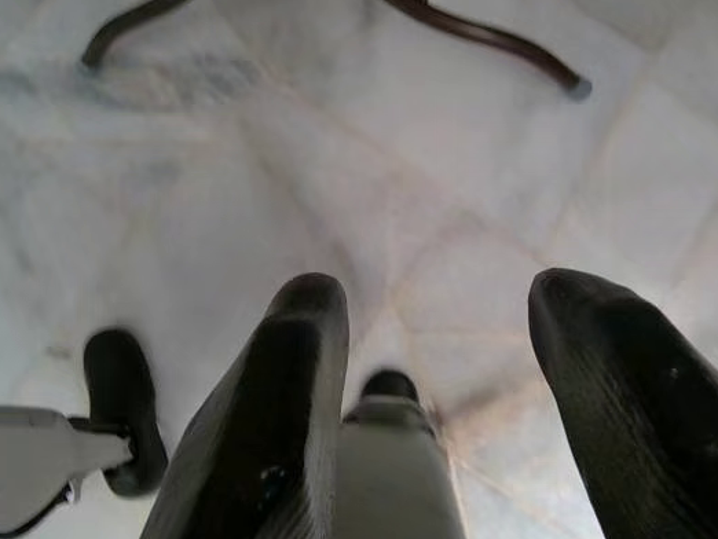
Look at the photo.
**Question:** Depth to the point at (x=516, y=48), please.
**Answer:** about 0.59 m

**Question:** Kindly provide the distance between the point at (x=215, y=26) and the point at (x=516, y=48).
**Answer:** about 0.40 m

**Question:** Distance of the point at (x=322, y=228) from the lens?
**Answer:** about 0.68 m

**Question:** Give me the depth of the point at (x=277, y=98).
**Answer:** about 0.71 m

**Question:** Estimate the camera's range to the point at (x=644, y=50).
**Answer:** about 0.67 m

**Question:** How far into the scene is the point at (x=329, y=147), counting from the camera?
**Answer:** about 0.69 m

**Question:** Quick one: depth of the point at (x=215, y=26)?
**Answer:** about 0.73 m

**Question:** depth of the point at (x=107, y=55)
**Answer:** about 0.75 m

